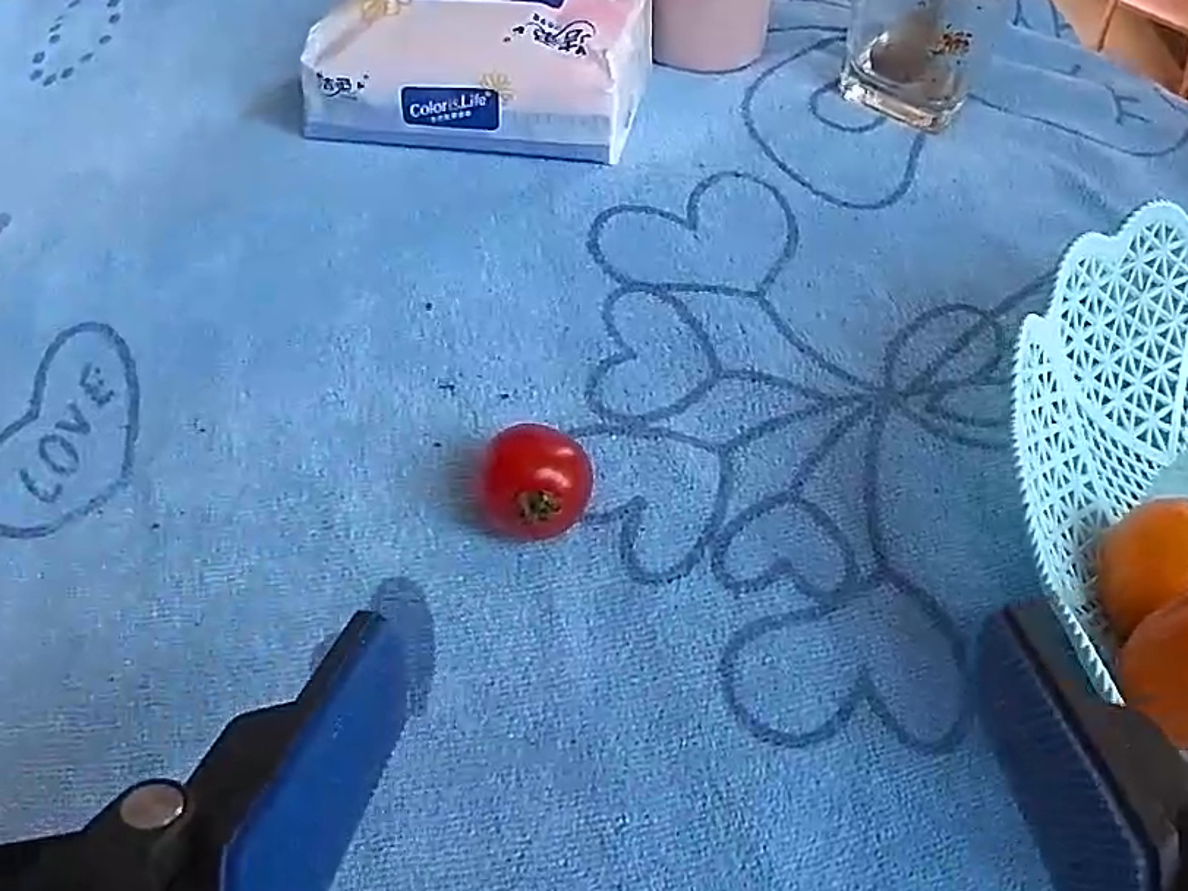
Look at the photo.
- What would you say the width of the red tomato @ (532, 468) is in millimetres? Roughly is fine. Number only.
= 27
- How far is the red tomato @ (532, 468) from me, looking through this camera in millimetres? Roughly is fine. Number only.
= 210
